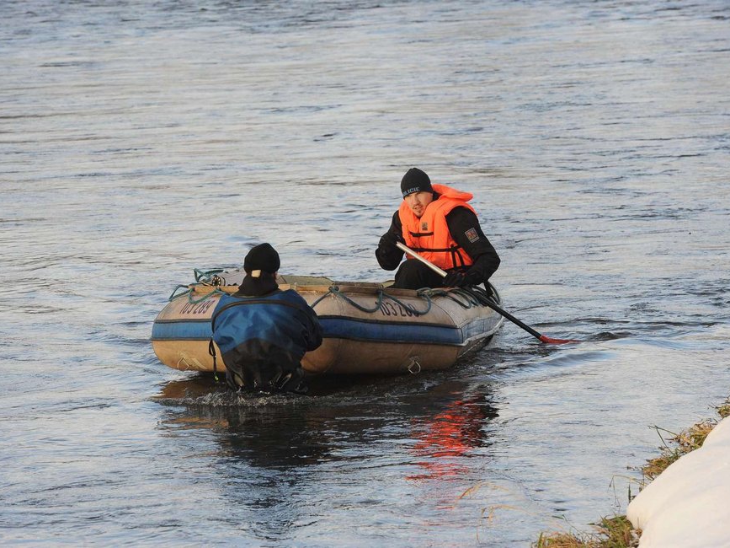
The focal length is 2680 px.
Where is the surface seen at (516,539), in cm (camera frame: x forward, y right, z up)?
(1293, 73, -128)

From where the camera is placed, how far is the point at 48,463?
16408mm

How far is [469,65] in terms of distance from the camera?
6575 cm

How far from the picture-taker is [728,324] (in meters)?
22.7

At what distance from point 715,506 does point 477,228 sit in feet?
34.5

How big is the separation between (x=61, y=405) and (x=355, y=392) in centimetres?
214

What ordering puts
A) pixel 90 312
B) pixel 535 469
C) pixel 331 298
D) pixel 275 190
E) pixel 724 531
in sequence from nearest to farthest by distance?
pixel 724 531 → pixel 535 469 → pixel 331 298 → pixel 90 312 → pixel 275 190

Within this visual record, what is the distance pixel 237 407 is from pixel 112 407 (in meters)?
1.05

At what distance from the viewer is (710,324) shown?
2286 cm

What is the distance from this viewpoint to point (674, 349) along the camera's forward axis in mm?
21263

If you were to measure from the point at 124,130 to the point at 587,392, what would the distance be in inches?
1321

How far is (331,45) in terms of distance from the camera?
3100 inches

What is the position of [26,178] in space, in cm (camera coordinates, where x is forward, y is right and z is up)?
(4216, -533, 150)

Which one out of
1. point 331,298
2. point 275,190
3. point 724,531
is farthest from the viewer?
point 275,190

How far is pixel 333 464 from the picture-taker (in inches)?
624

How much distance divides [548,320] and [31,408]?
637 cm

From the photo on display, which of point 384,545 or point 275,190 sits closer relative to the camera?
point 384,545

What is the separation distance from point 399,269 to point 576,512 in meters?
8.90

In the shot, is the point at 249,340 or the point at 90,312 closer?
the point at 249,340

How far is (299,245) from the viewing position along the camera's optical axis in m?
31.4

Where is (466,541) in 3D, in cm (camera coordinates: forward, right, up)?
(1290, 49, -129)

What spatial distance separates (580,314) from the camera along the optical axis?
79.7 ft
